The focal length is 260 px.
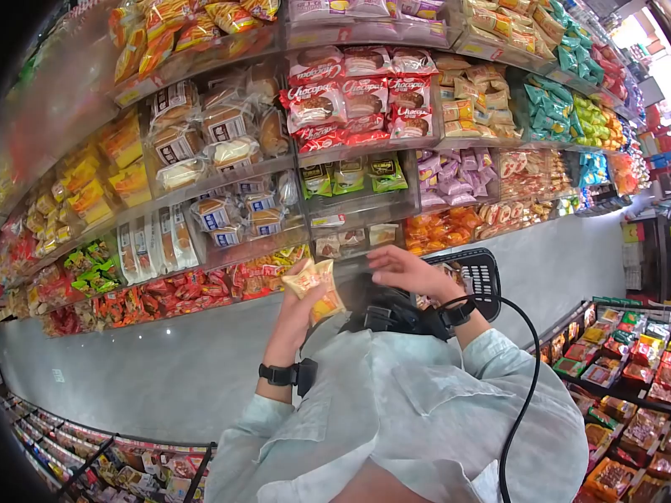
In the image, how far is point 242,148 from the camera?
410 millimetres

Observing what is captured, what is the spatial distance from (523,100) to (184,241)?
0.984m

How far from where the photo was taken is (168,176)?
1.331ft

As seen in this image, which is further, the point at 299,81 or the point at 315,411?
the point at 299,81

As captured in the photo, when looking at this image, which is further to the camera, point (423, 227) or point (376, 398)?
point (423, 227)

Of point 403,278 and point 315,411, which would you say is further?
point 403,278

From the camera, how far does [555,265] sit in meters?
1.654

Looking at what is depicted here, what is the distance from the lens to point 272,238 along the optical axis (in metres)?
0.781

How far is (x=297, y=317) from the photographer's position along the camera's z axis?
42.4cm

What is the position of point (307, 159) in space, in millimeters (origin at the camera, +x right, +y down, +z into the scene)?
(-56, -175, 471)

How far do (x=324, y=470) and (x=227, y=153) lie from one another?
18.56 inches

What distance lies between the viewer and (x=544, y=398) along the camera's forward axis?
0.199 metres

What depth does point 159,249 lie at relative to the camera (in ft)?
2.048

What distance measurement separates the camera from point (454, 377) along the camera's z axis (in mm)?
280

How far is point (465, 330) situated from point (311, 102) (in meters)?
0.478

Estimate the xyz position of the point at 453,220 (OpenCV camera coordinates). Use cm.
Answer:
(42.2, -11.3, 85.9)

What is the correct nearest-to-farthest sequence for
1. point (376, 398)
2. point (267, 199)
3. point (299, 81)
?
point (376, 398) < point (299, 81) < point (267, 199)

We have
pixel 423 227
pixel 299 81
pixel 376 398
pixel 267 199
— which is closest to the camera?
pixel 376 398

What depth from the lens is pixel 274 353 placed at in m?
0.413

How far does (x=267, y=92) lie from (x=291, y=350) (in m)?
0.474

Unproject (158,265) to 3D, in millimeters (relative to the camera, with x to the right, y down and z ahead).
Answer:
(-513, 38, 616)

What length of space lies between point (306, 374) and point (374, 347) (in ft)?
0.436

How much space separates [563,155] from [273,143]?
4.148 feet
